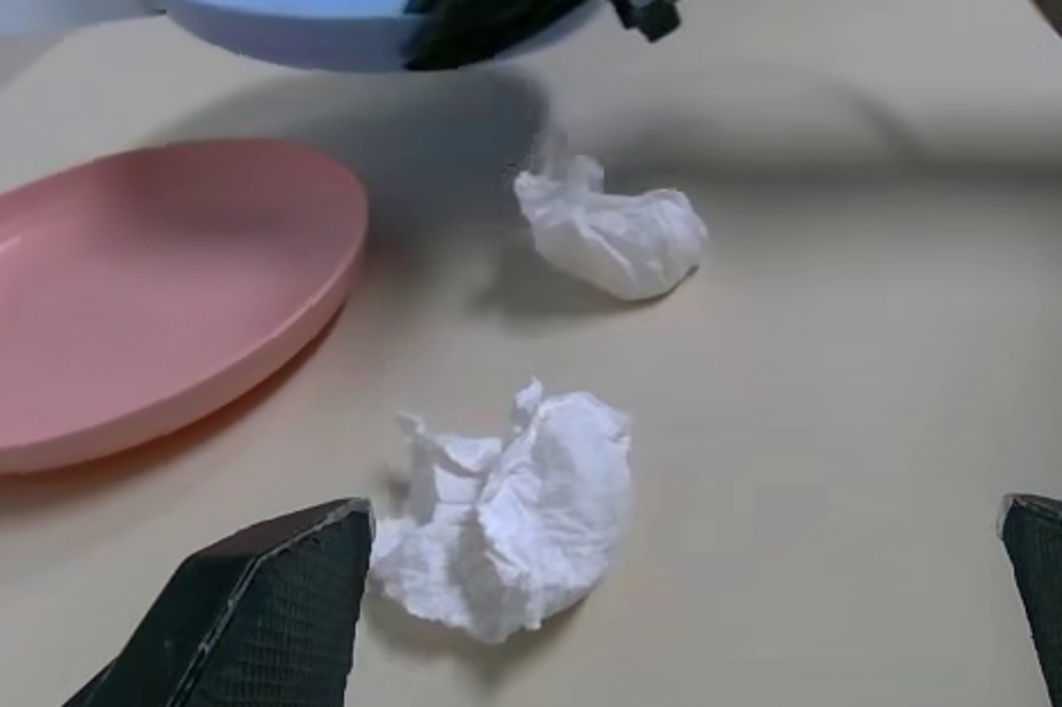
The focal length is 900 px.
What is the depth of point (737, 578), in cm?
21.4
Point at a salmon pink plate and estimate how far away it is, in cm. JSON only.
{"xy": [110, 299], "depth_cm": 34.1}
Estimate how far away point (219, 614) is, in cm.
6.7
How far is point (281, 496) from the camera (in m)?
0.257
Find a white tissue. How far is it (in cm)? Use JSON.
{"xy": [509, 532], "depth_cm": 20.4}
